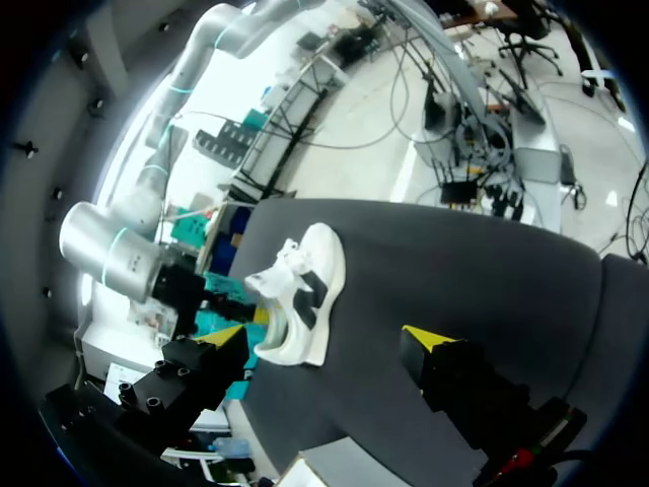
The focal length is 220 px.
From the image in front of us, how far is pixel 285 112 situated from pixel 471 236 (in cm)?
374.9

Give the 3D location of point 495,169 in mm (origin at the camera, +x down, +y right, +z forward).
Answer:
(-371, 801, 723)

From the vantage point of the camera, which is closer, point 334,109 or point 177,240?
point 177,240

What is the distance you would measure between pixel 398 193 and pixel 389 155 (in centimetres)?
44.3

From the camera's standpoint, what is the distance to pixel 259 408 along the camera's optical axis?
0.460 m

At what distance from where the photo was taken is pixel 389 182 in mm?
1502

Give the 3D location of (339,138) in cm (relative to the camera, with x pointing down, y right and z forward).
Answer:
(-132.3, 16.6, 233.1)

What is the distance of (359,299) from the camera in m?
0.358

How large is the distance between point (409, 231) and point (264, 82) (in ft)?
11.902

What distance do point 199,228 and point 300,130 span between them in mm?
2279

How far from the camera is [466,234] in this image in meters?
0.250

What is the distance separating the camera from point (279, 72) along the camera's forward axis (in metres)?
2.471

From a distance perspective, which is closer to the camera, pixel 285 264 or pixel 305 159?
pixel 285 264

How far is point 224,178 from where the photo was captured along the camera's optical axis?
111.10 inches

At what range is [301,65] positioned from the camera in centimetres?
278.1

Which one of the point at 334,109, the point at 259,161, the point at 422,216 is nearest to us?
the point at 422,216

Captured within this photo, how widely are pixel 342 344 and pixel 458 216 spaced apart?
0.930 feet

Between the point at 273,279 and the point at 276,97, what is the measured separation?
10.872 ft

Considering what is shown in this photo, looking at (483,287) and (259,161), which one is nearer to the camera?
(483,287)

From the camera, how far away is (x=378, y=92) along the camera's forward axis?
6.746 feet

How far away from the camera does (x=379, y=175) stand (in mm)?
1617

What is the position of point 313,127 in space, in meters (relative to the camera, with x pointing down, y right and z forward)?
(-1.959, -0.186, 3.066)

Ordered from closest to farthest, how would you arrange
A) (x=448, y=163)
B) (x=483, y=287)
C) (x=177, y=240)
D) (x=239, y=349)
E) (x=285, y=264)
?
(x=239, y=349), (x=483, y=287), (x=285, y=264), (x=448, y=163), (x=177, y=240)
